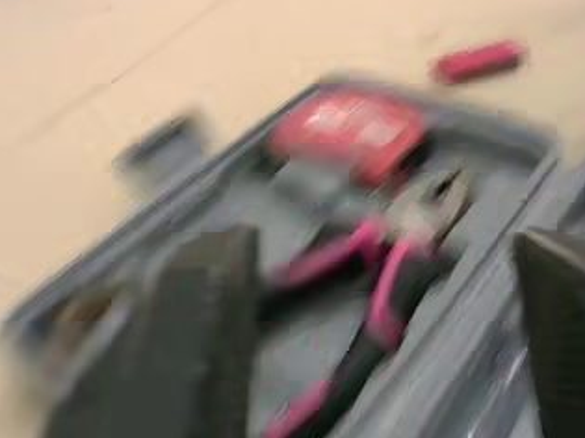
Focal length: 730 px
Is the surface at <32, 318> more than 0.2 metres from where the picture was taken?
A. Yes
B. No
A
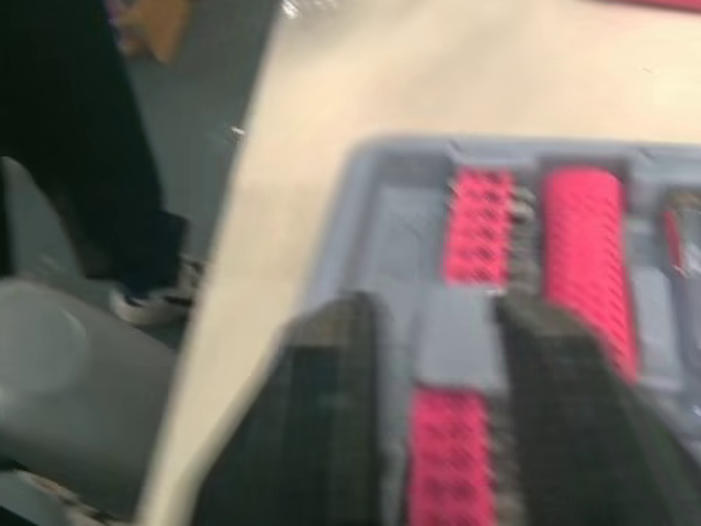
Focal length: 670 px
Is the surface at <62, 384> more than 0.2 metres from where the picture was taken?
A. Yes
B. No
A
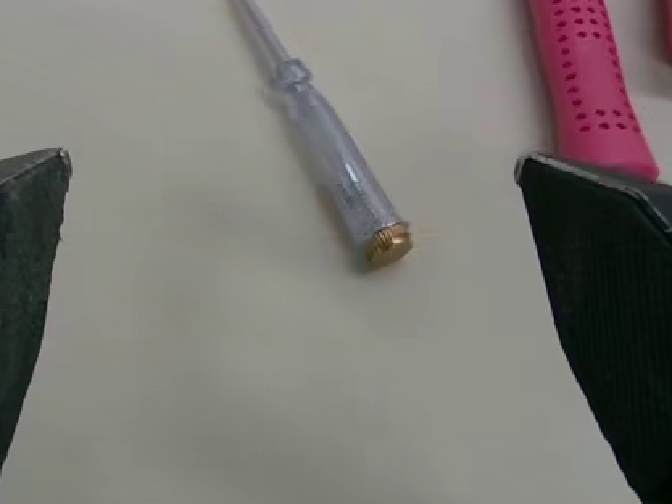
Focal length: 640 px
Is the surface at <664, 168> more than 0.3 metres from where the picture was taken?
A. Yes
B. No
B
